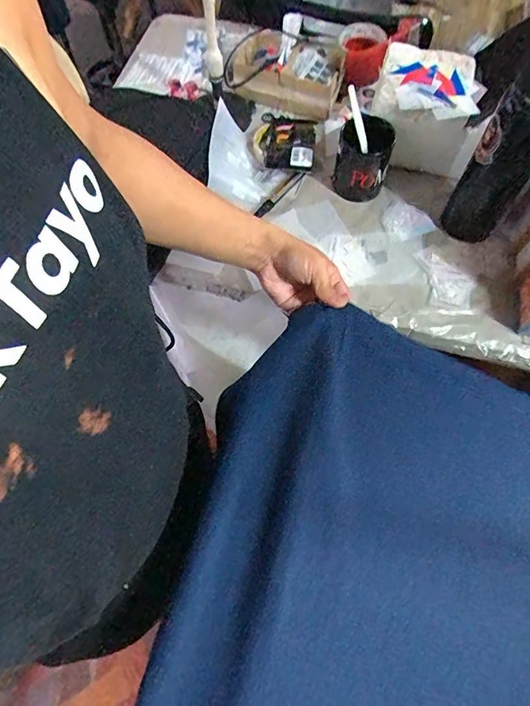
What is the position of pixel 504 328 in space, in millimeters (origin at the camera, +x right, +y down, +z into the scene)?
(349, -36, 647)

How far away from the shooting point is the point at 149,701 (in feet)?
1.34

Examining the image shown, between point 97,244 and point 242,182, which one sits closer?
point 97,244

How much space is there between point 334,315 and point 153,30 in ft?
2.85

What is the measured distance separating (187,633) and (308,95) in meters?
0.84

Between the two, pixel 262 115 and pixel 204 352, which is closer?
pixel 262 115

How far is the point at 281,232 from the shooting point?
0.52 meters

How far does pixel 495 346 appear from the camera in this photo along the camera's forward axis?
636 millimetres

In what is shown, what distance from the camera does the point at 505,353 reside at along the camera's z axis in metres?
0.64

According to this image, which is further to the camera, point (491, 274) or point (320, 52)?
point (320, 52)

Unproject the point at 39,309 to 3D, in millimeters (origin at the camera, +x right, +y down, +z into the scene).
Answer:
(-104, -20, 205)

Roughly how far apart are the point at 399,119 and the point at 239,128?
0.28m

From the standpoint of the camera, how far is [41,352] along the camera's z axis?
21.2 cm

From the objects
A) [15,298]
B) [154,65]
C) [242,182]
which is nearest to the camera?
[15,298]

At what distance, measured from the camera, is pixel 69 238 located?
0.712ft

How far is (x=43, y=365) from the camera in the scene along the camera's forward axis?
0.21 m

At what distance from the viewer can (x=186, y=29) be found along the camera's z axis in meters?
0.93

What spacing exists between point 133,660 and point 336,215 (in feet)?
3.83

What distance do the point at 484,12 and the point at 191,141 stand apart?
74.3 cm

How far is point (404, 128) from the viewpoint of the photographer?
28.34 inches

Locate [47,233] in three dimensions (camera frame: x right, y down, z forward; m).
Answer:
(-0.099, -0.055, 0.202)

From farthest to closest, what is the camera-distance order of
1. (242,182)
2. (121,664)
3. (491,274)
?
(121,664) > (242,182) > (491,274)

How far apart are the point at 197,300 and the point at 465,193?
57.2 centimetres
